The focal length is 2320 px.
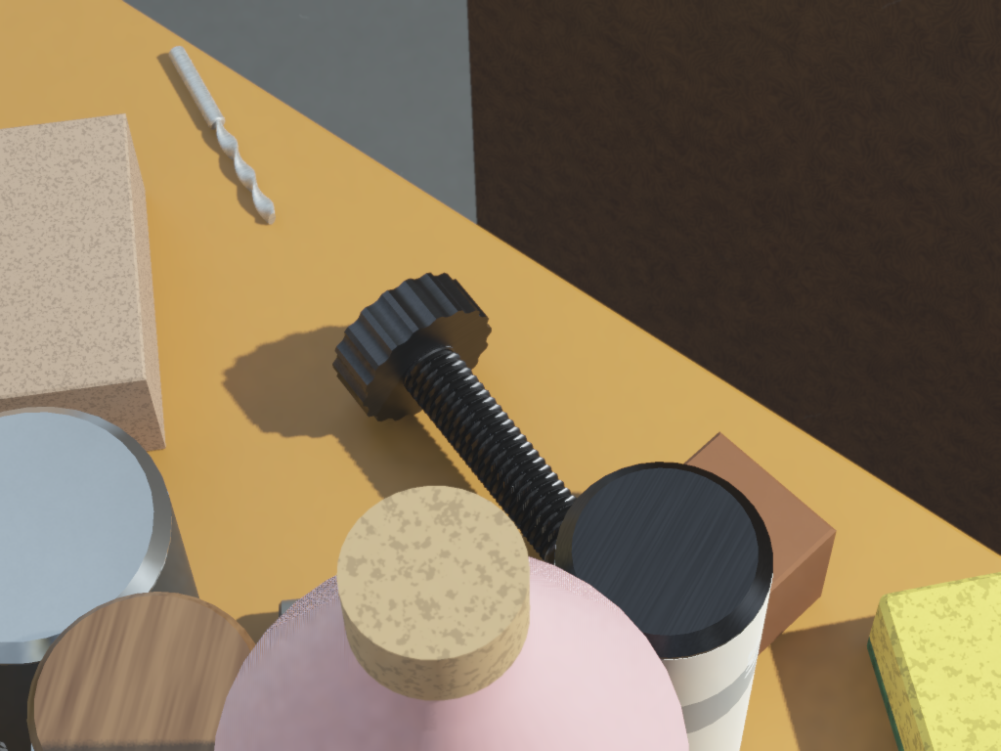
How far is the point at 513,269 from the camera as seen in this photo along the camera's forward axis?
0.761m

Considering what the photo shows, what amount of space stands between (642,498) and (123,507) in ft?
0.441

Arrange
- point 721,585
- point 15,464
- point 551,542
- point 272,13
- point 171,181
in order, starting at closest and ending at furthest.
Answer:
point 721,585 → point 15,464 → point 551,542 → point 171,181 → point 272,13

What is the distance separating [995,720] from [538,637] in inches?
11.64

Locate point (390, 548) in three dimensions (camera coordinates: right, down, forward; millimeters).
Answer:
(-17, 27, 362)

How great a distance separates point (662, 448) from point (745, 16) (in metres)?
0.524

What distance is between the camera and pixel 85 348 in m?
0.697

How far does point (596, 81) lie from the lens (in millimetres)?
1338

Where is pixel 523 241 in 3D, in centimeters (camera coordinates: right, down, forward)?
(1.5, -8.9, 153.9)

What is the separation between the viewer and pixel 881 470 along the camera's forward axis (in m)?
1.451

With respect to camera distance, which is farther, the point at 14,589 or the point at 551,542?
the point at 551,542

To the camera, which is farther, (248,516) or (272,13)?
(272,13)

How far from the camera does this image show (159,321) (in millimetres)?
753

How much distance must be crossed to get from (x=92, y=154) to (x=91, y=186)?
0.013 metres

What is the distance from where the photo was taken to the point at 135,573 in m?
0.584

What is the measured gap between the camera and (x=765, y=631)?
0.675 metres

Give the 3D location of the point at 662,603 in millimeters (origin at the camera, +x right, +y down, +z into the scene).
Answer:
(38, 54, 551)

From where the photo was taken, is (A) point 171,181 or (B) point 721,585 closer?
(B) point 721,585

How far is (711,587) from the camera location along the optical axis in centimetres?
55.3

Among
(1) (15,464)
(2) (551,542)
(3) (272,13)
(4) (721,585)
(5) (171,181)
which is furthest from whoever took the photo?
(3) (272,13)

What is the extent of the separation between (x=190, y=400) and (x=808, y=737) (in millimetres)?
221

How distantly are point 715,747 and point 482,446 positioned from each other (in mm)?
128

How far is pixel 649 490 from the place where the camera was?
56.7 cm
